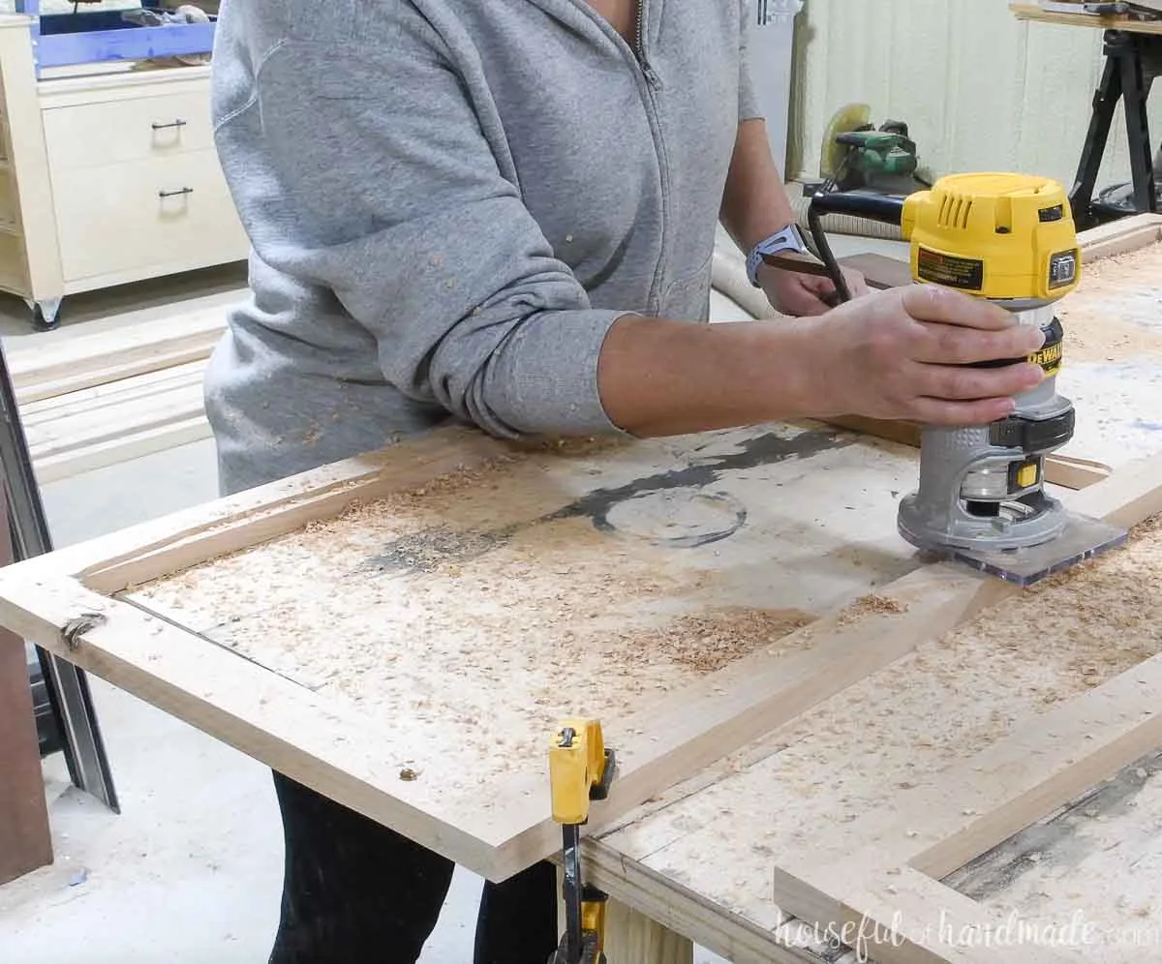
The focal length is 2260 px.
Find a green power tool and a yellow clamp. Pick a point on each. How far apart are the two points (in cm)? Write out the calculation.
Green power tool: pixel (867, 153), depth ≈ 471.2 cm
Yellow clamp: pixel (577, 768), depth ≈ 109.2 cm
Offset in the image plane ≈ 101.9 cm
Depth offset = 471.2 - 109.2 = 362.0 cm
Straight-line distance = √(offset in the image plane² + depth offset²) = √(101.9² + 362.0²) = 376.1 cm
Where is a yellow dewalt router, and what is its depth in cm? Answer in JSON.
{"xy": [1010, 449], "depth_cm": 133.5}
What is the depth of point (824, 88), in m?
5.227
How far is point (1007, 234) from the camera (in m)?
1.268
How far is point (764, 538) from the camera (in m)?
1.416
